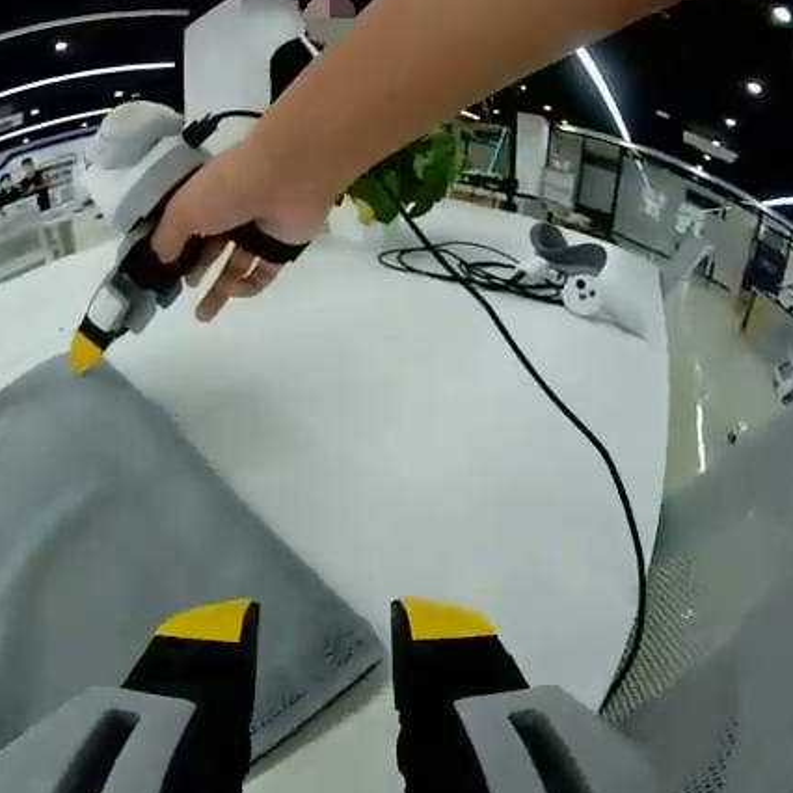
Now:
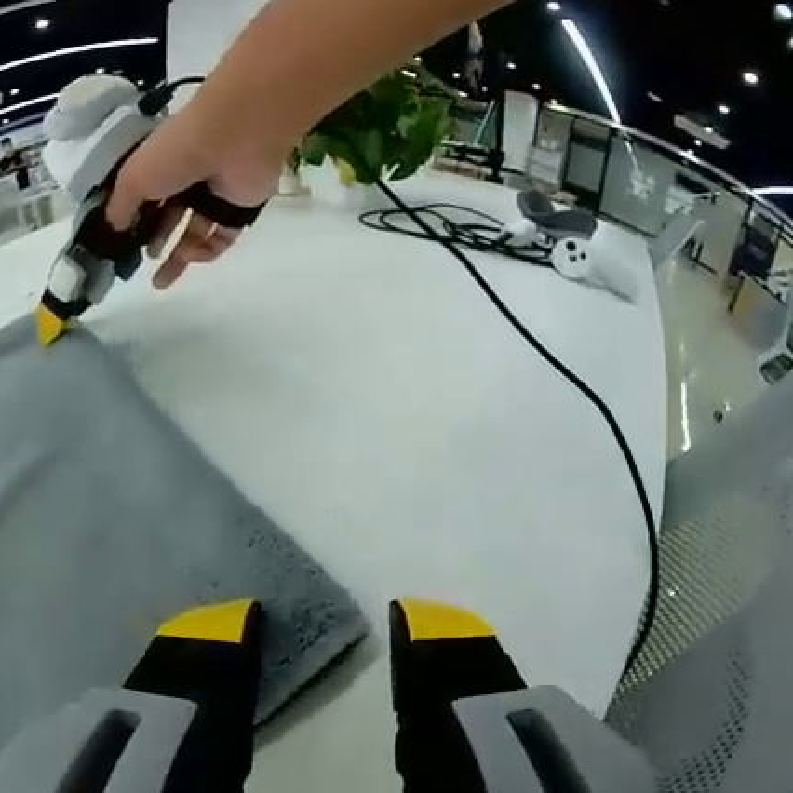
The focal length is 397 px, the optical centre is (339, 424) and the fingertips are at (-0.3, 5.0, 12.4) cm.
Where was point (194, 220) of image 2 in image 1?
[235, 254]
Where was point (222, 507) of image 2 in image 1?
[256, 545]
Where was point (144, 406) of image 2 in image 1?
[177, 440]
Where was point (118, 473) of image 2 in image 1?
[160, 507]
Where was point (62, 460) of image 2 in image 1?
[107, 493]
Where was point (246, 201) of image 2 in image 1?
[293, 239]
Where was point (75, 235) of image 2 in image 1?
[119, 264]
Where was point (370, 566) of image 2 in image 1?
[387, 599]
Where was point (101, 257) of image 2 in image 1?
[145, 288]
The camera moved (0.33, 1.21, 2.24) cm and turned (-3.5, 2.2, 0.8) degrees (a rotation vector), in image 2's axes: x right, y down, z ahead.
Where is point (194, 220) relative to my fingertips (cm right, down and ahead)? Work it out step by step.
In image 1: (235, 254)
Lens distortion: too large to triangulate
Depth by eye ≈ 21.8 cm
Right of the camera ≈ -9.3 cm
Down from the camera ≈ -13.1 cm
Offset = (right, down, depth) - fingertips = (-9.3, -13.1, 21.8) - (-0.3, 5.0, 12.4) = (-9.0, -18.1, 9.4) cm
If I closed now, would that point be between the fingertips? no
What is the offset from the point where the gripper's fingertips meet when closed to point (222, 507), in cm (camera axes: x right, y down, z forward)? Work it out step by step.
In image 1: (256, 545)
Lens distortion: too large to triangulate
Depth by eye ≈ 15.2 cm
Right of the camera ≈ -4.7 cm
Down from the camera ≈ 3.3 cm
Offset = (right, down, depth) - fingertips = (-4.7, 3.3, 15.2) - (-0.3, 5.0, 12.4) = (-4.4, -1.7, 2.8) cm
If I closed now, would that point be between the fingertips? no
